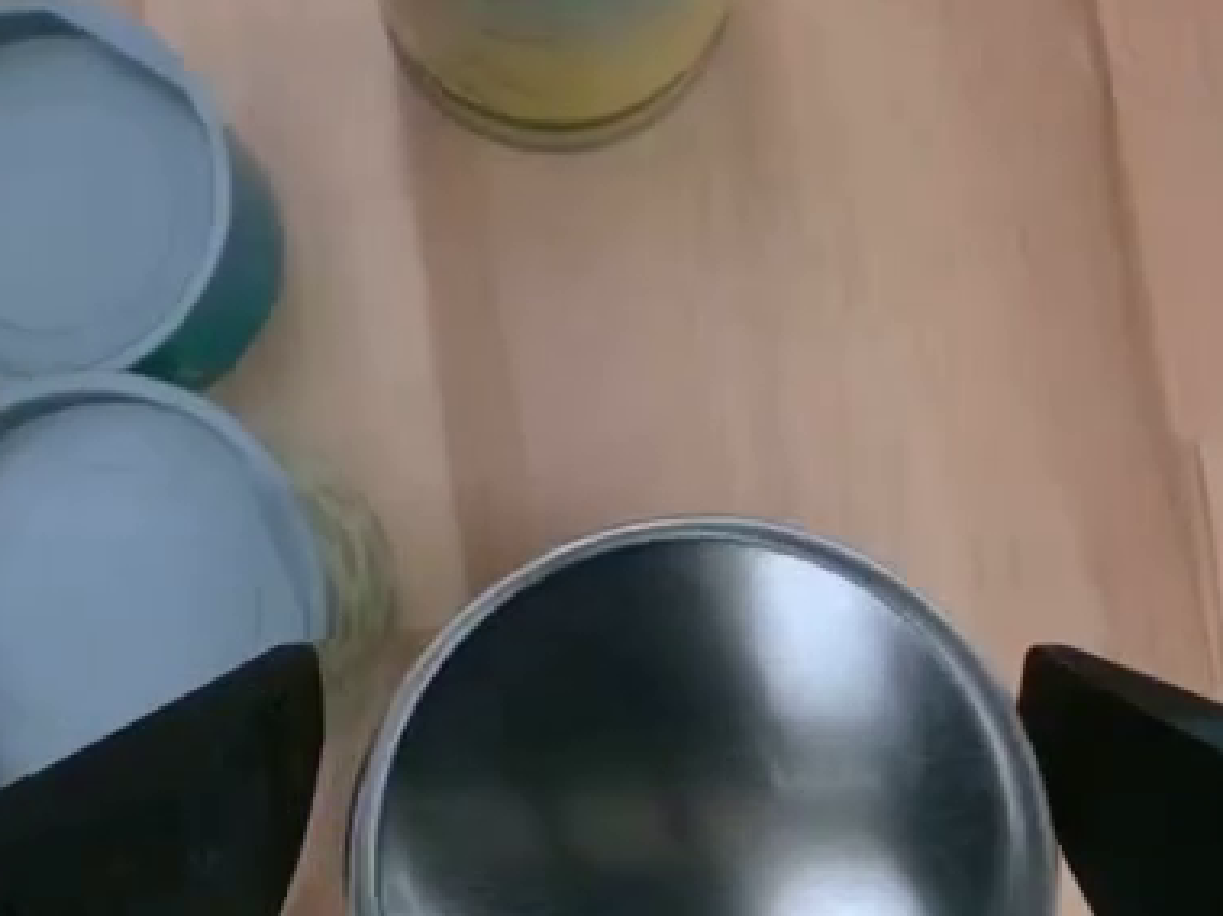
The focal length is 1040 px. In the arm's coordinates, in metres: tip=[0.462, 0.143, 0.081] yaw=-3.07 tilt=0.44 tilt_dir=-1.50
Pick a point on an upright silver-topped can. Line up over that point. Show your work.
Upright silver-topped can: pixel (701, 804)
Going straight down, the gripper lands at: (684, 683)
Gap right in the picture ≈ 0.001 m
Gap up in the picture ≈ -0.011 m
Picture right, in the arm's axes = (cos(yaw), sin(yaw)) = (cos(-3.07), sin(-3.07)) = (-0.997, -0.072)
Picture up, in the arm's axes = (-sin(yaw), cos(yaw)) = (0.072, -0.997)
Move = gap right * picture right + gap up * picture up = 0.001 * (-0.997, -0.072) + (-0.011) * (0.072, -0.997) = (-0.002, 0.011) m
Goal = tip + move = (0.462, 0.143) + (-0.002, 0.011) = (0.460, 0.154) m
Length of the move = sqrt((-0.002)^2 + 0.011^2) = 0.011 m
Lined up already (within 0.02 m)? 0.011 < 0.02, so yes
